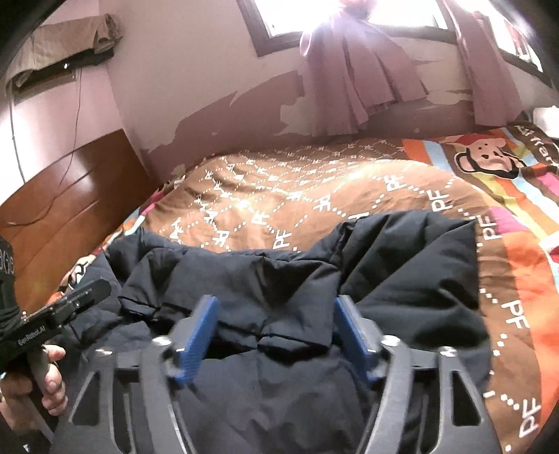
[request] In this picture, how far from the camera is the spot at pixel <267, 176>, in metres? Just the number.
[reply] 0.574
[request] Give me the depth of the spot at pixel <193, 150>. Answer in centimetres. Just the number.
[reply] 98.0
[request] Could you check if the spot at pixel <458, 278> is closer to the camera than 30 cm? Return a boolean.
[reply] True
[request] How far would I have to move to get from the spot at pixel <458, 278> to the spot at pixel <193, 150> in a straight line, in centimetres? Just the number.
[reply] 115.1
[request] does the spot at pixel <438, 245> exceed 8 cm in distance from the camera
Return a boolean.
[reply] True
